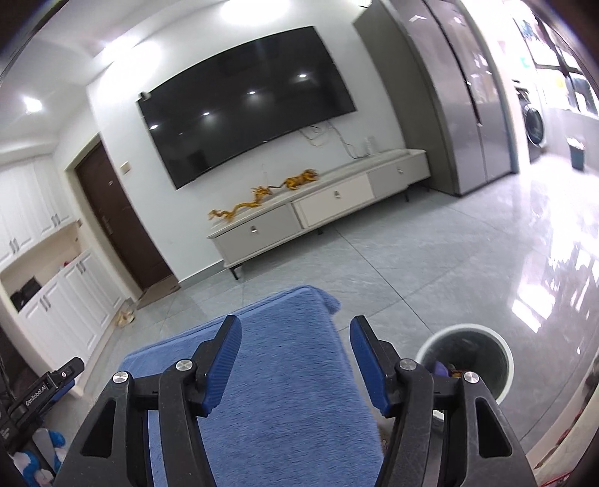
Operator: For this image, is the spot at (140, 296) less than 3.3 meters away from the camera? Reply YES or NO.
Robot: YES
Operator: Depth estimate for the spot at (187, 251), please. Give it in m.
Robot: ~1.87 meters
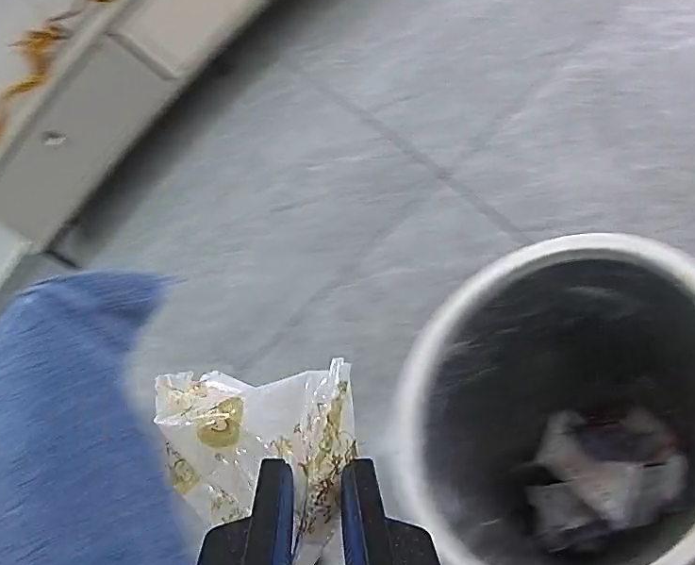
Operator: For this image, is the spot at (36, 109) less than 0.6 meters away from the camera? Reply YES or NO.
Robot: NO
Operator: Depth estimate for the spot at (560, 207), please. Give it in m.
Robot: ~0.74 meters
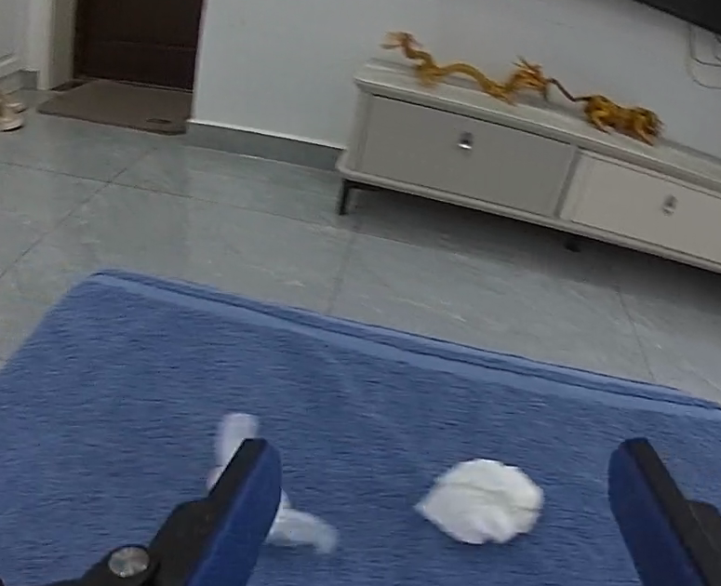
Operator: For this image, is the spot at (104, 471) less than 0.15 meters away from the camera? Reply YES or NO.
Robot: NO
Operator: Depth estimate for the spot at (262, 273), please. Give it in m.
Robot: ~1.37 meters
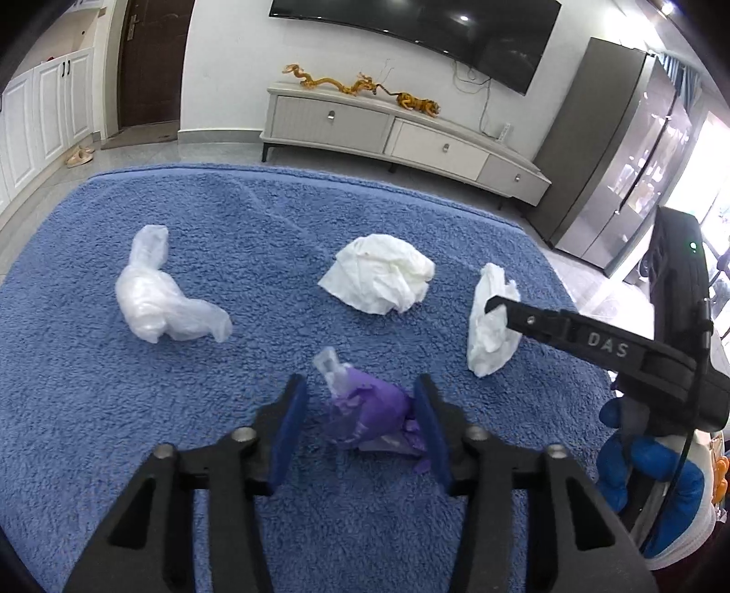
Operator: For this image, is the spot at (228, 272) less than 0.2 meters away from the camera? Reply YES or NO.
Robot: YES
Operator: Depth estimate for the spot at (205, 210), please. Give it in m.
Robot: ~0.19 meters
